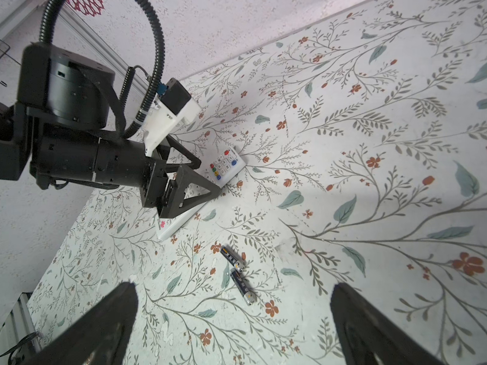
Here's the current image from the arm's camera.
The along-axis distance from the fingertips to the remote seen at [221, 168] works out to 10 inches.
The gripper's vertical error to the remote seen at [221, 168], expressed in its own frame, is 2 inches down.
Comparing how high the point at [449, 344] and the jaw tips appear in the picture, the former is lower.
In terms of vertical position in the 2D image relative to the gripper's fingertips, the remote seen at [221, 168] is further up.
